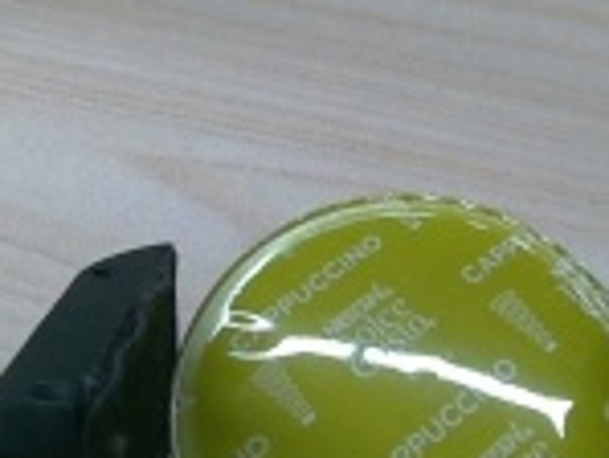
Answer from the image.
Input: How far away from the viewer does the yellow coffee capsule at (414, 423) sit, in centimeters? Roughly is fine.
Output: It's 8 centimeters away.
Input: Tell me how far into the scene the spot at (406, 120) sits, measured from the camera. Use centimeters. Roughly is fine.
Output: The depth is 16 centimeters.
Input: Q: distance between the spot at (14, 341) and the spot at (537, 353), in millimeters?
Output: Estimated: 89 millimeters.
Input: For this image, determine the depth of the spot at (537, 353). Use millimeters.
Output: 84 millimeters, roughly.
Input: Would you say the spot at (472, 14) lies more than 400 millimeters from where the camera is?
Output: nope
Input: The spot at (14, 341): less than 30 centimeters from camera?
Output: yep
